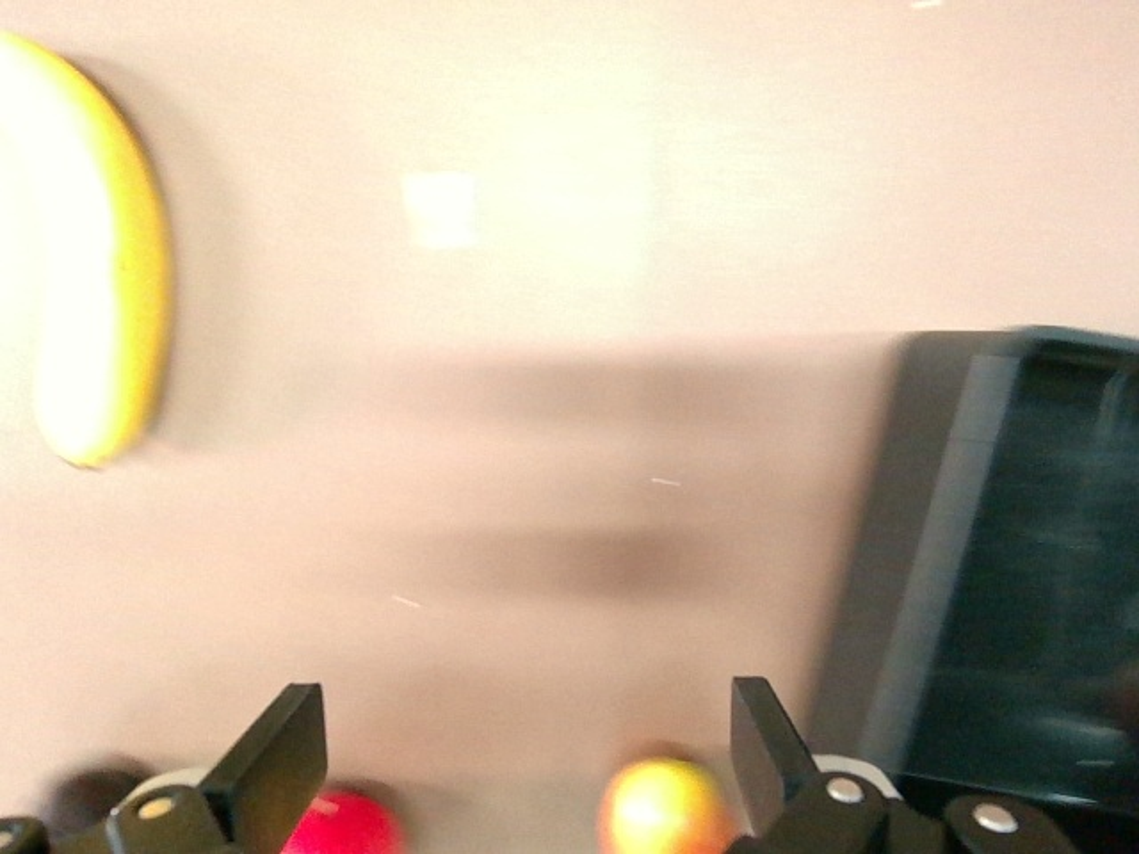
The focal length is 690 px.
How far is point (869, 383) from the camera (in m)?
0.310
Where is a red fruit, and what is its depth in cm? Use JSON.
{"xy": [346, 822], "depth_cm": 34.6}
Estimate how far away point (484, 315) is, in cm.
31.7
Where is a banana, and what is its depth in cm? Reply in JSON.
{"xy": [93, 200], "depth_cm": 29.5}
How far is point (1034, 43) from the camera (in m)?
0.276
